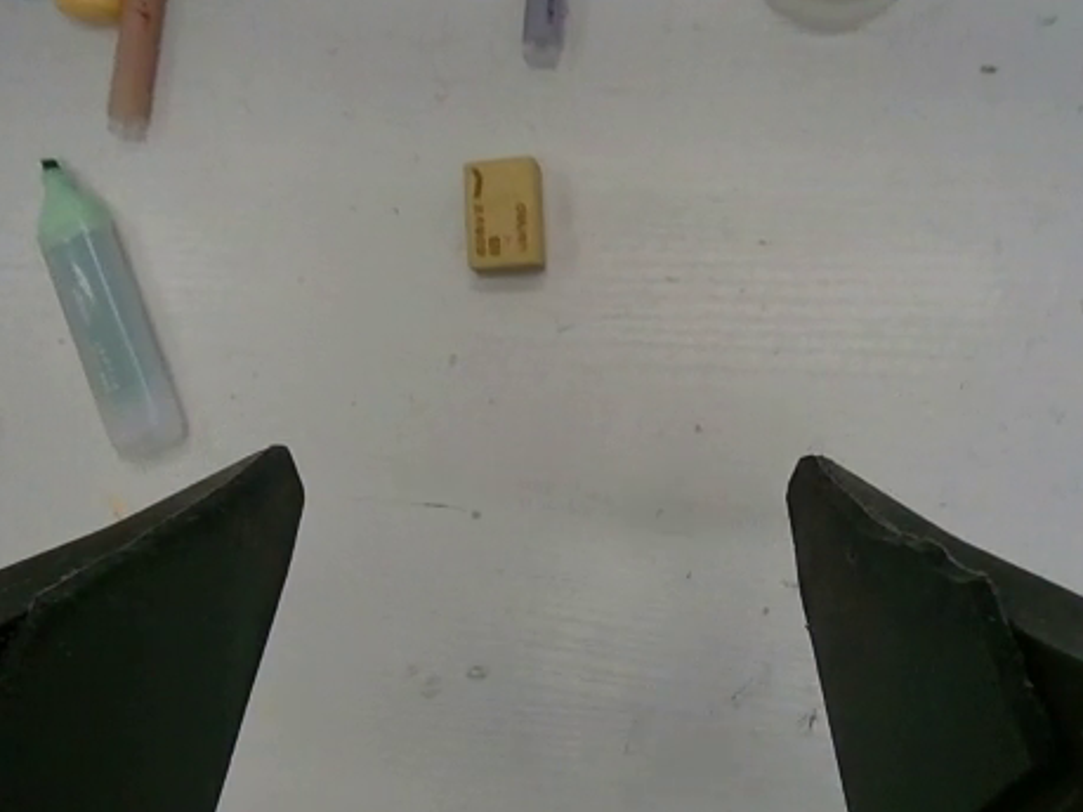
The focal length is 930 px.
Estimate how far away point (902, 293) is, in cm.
26.8
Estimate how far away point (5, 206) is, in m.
0.312
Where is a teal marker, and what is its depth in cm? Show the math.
Pixel: (133, 385)
Endpoints: (51, 161), (156, 454)
Apparent span = sqrt((156 - 51)^2 + (454 - 161)^2) = 311 px
True span: about 10.3 cm
Depth = focal length * true span / apparent span = 930 * 10.3 / 311 = 30.8 cm
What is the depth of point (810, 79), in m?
0.275
